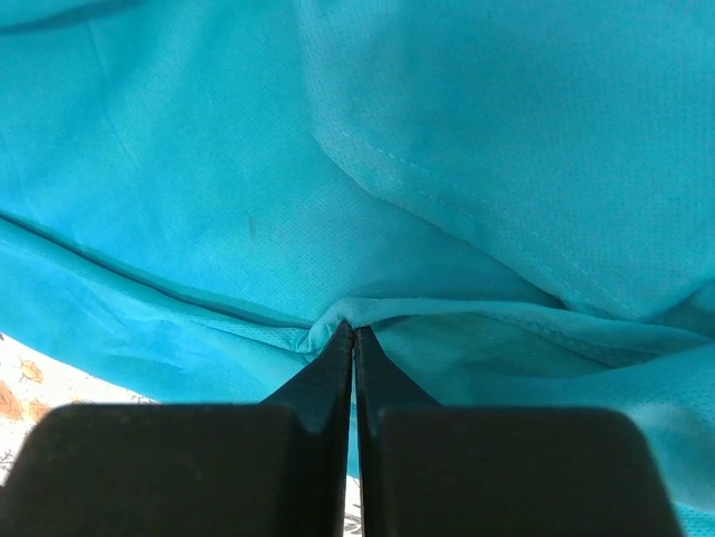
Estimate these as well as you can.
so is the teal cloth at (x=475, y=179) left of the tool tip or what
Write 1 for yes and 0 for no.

0

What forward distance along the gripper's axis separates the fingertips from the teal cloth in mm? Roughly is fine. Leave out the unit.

25

